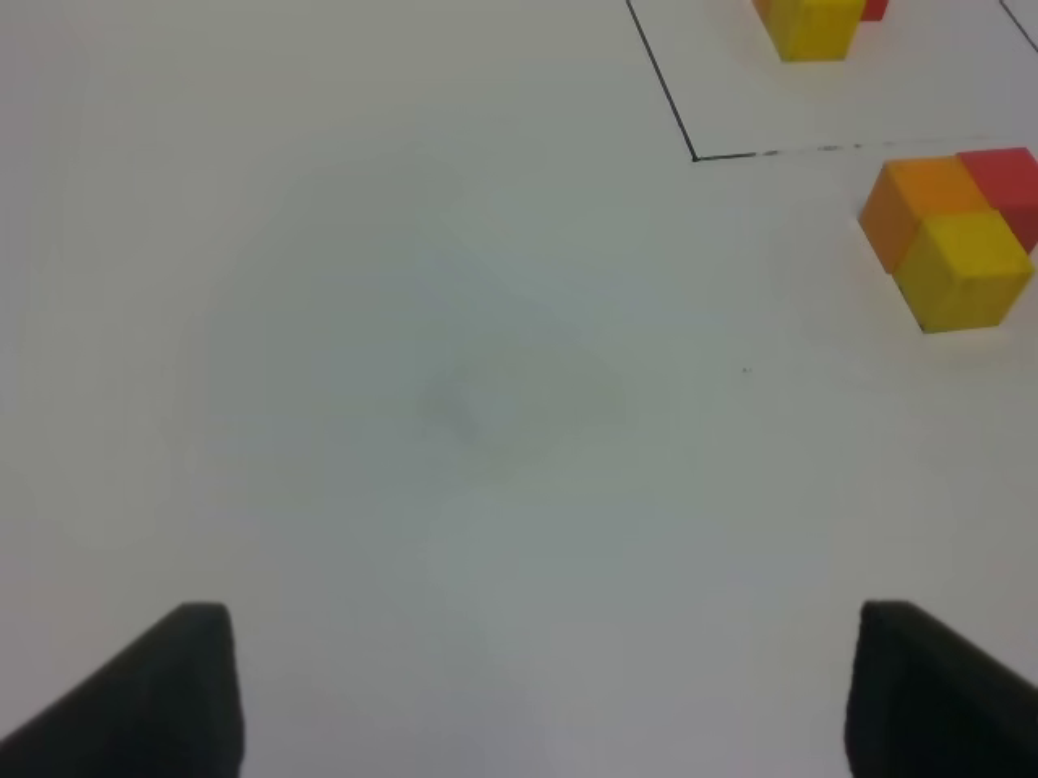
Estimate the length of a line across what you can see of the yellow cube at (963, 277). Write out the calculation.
Real span: about 5.2 cm
Edges: (957, 215), (968, 328)
Span in pixels = sqrt((968 - 957)^2 + (328 - 215)^2) = 114 px
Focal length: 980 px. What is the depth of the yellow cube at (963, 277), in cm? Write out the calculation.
Depth = focal length * real span / span in pixels = 980 * 5.2 / 114 = 44.7 cm
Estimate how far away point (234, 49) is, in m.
0.574
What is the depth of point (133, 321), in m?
0.453
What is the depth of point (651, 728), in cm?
35.2
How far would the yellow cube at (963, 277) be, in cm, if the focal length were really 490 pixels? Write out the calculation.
Depth = focal length * real span / span in pixels = 490 * 5.2 / 114 = 22.4 cm
